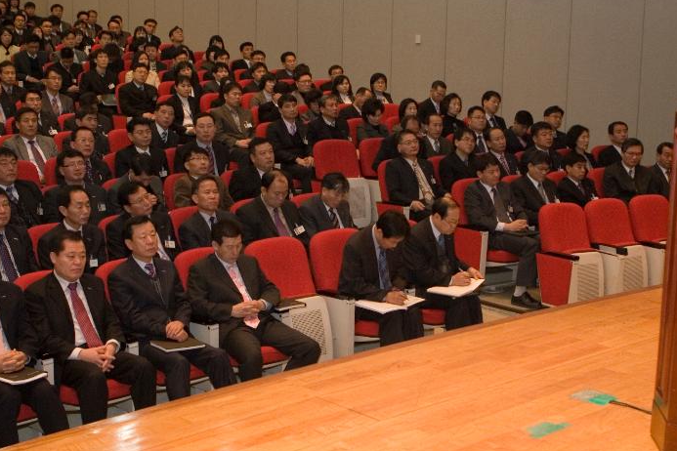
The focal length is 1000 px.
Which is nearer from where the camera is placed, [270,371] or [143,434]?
[143,434]

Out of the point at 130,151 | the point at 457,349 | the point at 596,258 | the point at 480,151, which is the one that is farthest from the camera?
the point at 480,151

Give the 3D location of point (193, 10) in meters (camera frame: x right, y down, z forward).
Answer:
(-1.91, -2.84, 13.02)

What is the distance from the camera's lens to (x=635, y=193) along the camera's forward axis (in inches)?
290

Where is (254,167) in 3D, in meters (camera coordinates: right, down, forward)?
(-0.57, -0.39, 6.73)

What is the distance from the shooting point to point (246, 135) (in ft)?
26.9

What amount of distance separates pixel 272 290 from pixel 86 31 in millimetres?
8321

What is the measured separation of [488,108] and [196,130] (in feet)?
9.48

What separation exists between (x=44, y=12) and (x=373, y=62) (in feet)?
22.5

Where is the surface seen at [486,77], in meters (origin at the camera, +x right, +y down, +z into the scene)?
(1.47, -1.47, 9.82)

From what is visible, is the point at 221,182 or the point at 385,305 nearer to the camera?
the point at 385,305

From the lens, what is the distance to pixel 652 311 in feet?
13.3

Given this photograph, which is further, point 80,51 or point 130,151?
point 80,51

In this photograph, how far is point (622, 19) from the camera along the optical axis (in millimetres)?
8708

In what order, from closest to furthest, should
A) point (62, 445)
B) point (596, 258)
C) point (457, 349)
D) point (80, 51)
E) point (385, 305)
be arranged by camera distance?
point (62, 445) → point (457, 349) → point (385, 305) → point (596, 258) → point (80, 51)

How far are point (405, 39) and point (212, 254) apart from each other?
21.2 feet

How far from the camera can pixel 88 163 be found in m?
6.46

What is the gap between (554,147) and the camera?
852 centimetres

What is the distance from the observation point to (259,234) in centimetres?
553

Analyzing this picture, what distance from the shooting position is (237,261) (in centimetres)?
452

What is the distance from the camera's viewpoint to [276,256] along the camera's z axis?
15.7 feet

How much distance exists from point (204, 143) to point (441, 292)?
3.07m

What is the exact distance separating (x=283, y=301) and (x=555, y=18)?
18.5 feet
